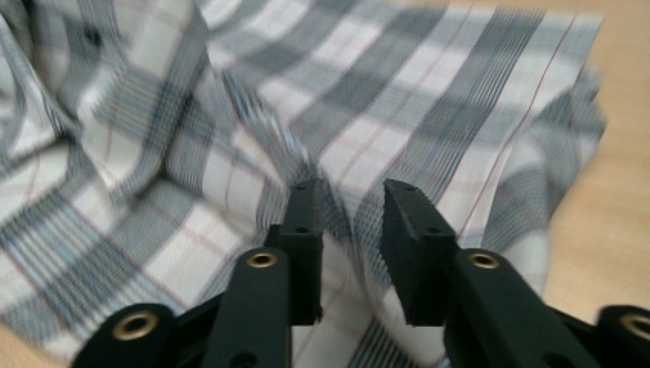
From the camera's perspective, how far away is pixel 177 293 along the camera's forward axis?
15.9cm

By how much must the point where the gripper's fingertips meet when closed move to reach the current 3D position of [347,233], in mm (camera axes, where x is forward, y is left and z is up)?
(61, -3, -19)

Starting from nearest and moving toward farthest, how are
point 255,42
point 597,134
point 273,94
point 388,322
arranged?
point 388,322
point 597,134
point 273,94
point 255,42

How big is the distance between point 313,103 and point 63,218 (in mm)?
172

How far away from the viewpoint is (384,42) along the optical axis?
0.985 ft

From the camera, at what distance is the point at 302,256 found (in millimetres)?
77

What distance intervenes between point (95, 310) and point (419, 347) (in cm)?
14.5

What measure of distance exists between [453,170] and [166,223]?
16.7 cm

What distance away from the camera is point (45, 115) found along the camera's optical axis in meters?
0.24

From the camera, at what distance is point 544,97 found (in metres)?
0.22

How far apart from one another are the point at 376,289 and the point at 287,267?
9.1cm

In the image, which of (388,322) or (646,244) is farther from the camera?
(646,244)

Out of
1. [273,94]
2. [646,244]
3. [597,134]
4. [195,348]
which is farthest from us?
[273,94]

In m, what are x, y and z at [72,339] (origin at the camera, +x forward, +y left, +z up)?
(0.145, 0.110, -0.069)

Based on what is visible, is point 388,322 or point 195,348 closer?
point 195,348

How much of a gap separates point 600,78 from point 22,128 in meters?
0.43

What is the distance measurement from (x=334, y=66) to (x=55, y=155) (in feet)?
0.69

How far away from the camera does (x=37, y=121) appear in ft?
0.78

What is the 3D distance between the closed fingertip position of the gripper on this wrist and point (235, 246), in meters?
0.09

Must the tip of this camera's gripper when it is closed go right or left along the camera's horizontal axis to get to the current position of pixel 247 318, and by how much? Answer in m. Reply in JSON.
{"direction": "left", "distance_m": 0.021}

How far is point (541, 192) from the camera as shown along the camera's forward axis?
161 millimetres

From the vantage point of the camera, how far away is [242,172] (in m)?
0.19

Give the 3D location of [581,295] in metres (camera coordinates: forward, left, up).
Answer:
(0.151, -0.117, -0.051)

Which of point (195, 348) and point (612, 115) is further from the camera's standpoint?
point (612, 115)

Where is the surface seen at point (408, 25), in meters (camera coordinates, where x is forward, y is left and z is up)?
(0.319, -0.081, 0.152)

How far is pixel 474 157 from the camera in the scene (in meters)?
0.20

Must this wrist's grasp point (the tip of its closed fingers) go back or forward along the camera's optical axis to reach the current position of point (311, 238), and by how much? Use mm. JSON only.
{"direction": "back", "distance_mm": 36}
